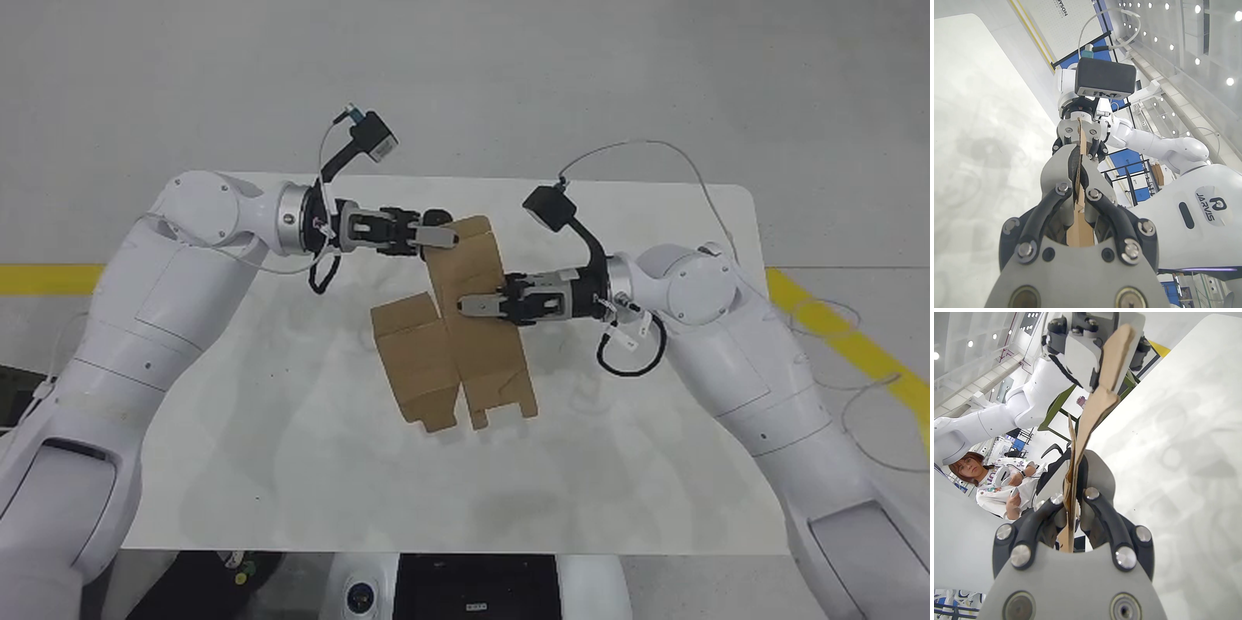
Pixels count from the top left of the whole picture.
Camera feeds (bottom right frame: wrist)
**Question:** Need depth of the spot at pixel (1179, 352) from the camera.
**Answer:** Approx. 37.5 cm

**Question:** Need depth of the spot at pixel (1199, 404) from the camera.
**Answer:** Approx. 28.1 cm

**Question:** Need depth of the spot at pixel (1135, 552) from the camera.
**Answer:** Approx. 6.5 cm

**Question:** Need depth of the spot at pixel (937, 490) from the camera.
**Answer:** Approx. 27.3 cm

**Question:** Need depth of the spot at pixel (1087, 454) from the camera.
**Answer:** Approx. 10.9 cm

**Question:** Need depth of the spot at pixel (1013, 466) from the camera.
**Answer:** Approx. 98.3 cm

